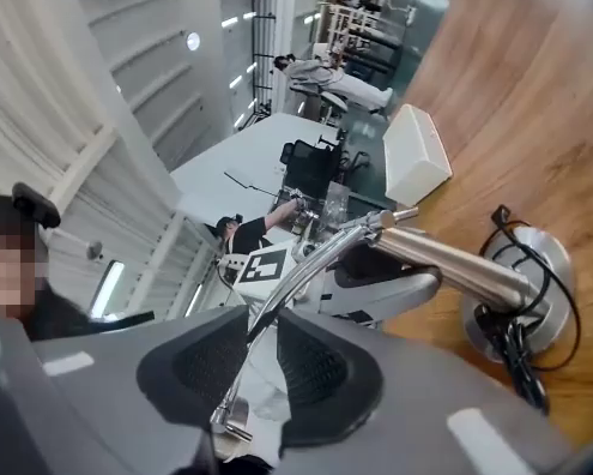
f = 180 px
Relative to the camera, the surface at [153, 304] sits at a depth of 2.8 m.
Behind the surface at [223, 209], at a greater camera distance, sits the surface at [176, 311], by 1.2 m.
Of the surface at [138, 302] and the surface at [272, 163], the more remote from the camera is the surface at [272, 163].
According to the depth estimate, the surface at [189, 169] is 3.2 m from the camera.
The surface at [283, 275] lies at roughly 0.2 m from the camera.
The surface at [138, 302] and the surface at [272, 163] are 3.5 m apart.
